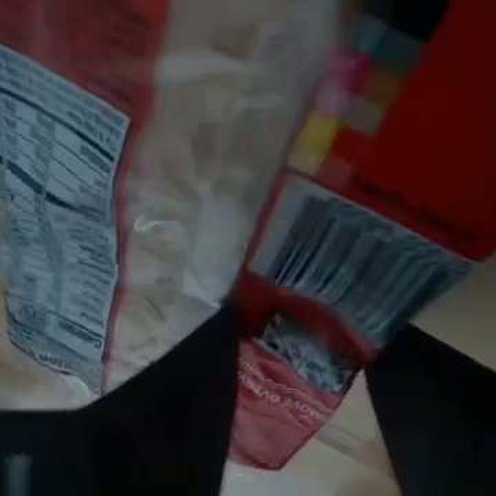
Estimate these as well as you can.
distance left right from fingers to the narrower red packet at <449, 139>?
1.7 centimetres right, roughly.

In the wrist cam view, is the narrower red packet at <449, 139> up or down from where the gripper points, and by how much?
4.8 centimetres up relative to the gripper axis.

